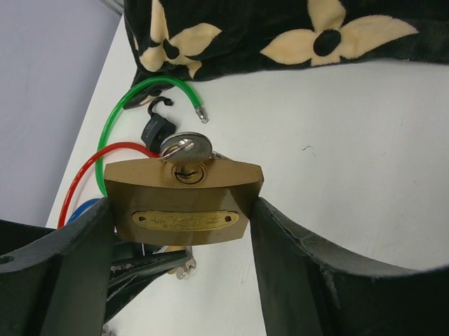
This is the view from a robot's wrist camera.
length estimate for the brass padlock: 0.06m
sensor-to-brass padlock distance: 0.13m
